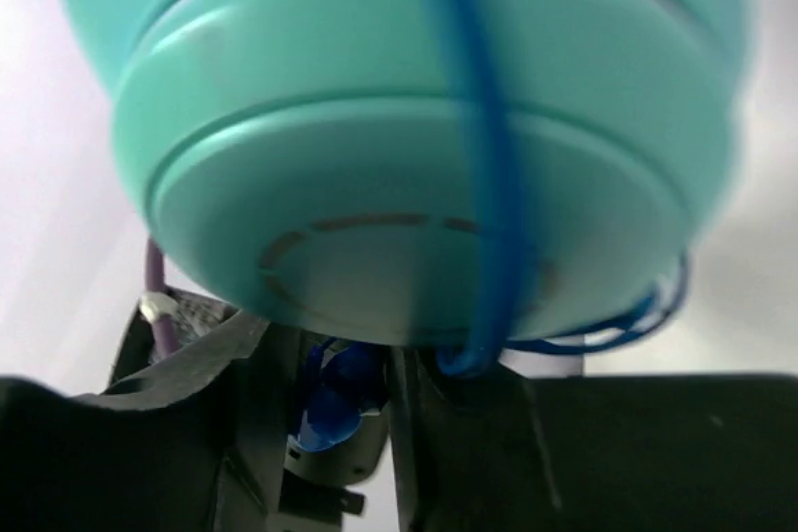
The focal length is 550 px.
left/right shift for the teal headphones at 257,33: left: 0.6 cm
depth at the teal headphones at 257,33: 5.6 cm
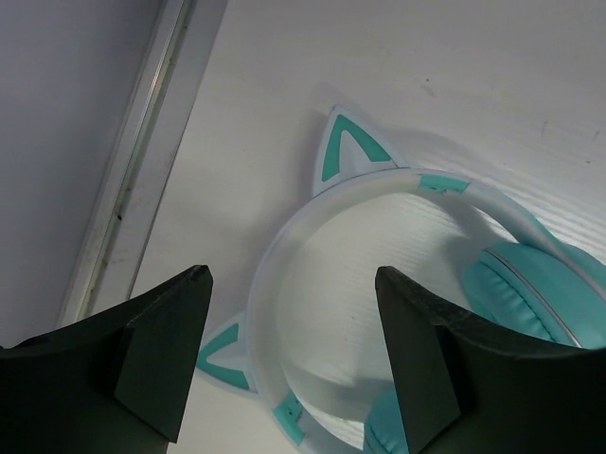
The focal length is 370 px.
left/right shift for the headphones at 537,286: right: 10.9 cm
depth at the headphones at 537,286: 16.4 cm
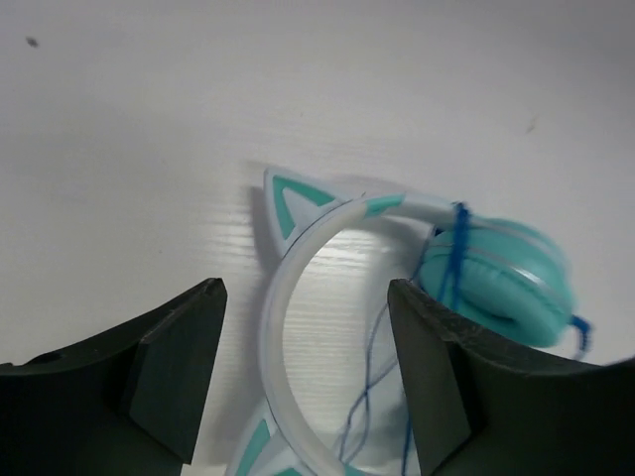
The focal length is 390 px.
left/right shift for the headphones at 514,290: right: 10.6 cm
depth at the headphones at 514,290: 19.9 cm
